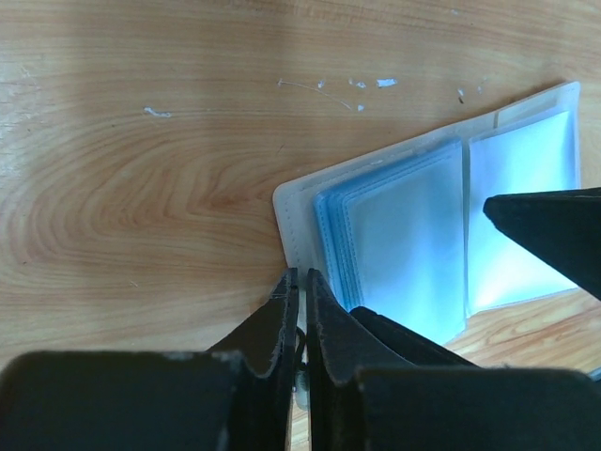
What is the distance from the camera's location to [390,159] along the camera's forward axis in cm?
15.5

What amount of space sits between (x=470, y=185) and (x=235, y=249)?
0.354 ft

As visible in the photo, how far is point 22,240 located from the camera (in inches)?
4.21

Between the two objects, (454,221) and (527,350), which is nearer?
(454,221)

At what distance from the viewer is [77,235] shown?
113mm

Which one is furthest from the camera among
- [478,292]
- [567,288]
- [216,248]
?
[567,288]

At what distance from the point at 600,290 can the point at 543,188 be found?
66mm

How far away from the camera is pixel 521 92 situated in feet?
0.58

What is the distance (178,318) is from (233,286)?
0.02 metres

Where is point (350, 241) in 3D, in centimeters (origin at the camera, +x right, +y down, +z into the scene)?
(1.9, 0.6, 15.5)

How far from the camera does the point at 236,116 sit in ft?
0.40

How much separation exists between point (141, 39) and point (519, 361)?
0.28 m

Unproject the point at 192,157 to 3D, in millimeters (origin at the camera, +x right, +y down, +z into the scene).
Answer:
(-32, -20, 121)

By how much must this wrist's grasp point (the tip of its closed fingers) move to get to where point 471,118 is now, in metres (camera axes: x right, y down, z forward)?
(0.071, -0.063, 0.019)

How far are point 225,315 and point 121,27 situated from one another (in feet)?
0.31

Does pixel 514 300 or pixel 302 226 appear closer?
pixel 302 226

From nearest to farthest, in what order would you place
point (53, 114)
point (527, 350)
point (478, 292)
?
point (53, 114)
point (478, 292)
point (527, 350)

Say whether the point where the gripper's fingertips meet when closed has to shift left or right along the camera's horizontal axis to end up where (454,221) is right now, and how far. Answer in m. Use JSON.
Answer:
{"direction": "right", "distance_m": 0.068}

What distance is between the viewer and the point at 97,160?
0.11m

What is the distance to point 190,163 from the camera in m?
0.12

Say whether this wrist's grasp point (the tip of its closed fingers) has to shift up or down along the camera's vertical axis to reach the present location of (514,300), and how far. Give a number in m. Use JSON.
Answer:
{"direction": "down", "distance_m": 0.022}

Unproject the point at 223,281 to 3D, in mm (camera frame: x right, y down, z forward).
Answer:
(-26, 19, 140)

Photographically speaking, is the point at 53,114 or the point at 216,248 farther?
the point at 216,248

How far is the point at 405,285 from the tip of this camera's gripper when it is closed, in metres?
0.05

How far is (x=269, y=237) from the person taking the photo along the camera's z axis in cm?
14.2

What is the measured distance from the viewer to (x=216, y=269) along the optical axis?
0.14 meters
